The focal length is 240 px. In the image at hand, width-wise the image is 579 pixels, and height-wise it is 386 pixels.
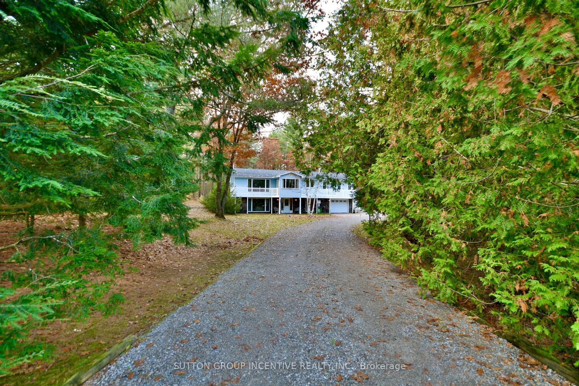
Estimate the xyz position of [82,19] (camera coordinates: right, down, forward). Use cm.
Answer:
(-299, -250, 340)

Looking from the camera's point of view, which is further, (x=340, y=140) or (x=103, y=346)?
(x=340, y=140)

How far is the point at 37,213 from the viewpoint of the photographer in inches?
137

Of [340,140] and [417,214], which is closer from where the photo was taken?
[417,214]

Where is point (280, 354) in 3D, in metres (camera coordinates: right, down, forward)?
(-0.13, 2.34, 3.42)

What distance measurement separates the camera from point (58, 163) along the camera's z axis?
357 cm

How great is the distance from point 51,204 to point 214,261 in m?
5.70

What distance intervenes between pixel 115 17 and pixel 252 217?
1867 centimetres

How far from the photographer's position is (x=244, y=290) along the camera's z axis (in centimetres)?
564

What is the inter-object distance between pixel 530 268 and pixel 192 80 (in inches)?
348

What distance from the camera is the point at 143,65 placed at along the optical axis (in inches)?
128

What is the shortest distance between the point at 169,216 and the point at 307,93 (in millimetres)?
7841

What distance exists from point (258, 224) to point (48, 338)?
45.5ft

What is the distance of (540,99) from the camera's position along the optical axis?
8.24 feet

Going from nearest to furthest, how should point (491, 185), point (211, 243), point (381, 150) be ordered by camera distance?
1. point (491, 185)
2. point (381, 150)
3. point (211, 243)

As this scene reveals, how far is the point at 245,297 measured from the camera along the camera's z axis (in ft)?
17.3

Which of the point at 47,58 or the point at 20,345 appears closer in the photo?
the point at 20,345

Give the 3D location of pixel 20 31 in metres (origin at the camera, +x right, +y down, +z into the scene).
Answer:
(-3.94, -2.36, 3.44)

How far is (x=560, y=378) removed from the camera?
306cm

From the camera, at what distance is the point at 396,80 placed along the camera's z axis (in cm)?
638

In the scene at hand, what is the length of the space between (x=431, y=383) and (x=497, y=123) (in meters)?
3.37

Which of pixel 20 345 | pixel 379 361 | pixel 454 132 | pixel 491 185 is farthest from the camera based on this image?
pixel 454 132

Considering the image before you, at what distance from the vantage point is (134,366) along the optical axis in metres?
3.16
